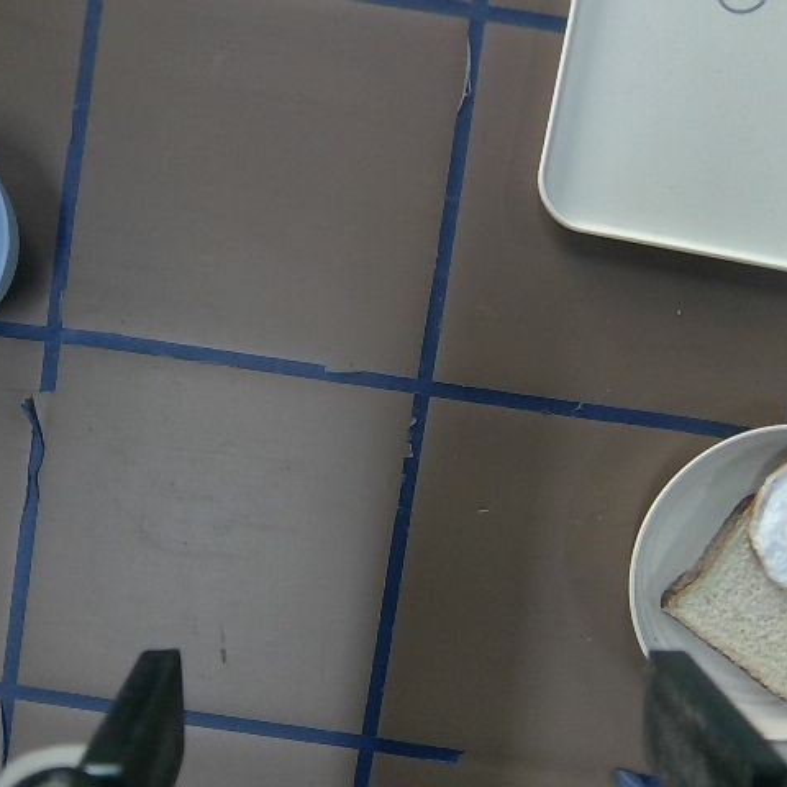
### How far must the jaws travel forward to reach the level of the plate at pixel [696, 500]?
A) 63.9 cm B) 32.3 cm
B

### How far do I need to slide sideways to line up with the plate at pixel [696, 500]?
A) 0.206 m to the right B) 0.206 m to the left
A

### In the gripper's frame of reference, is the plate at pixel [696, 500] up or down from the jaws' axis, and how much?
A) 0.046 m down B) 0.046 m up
A

